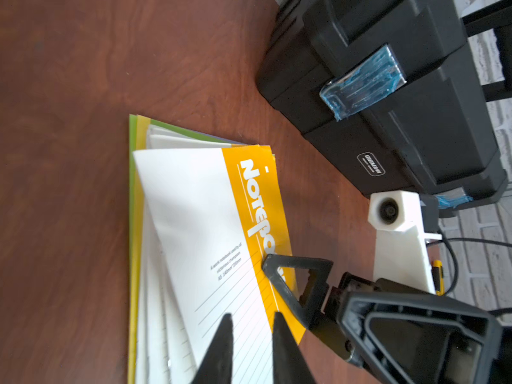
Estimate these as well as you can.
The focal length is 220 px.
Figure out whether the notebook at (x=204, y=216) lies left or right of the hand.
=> left
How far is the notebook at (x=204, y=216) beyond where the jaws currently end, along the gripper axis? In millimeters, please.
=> 88
